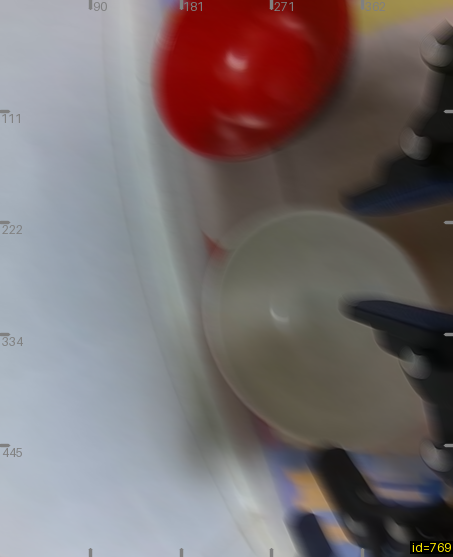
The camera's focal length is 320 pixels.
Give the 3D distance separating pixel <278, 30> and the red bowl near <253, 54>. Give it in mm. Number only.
23
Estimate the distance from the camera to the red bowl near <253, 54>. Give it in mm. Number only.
164
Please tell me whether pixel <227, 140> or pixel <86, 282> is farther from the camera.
pixel <86, 282>
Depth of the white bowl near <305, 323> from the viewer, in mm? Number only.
202
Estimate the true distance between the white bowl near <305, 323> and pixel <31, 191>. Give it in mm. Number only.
192
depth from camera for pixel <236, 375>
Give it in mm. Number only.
192
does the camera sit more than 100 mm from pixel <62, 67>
Yes
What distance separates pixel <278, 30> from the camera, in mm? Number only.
149
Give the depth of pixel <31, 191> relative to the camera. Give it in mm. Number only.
161
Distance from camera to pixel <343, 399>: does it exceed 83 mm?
Yes
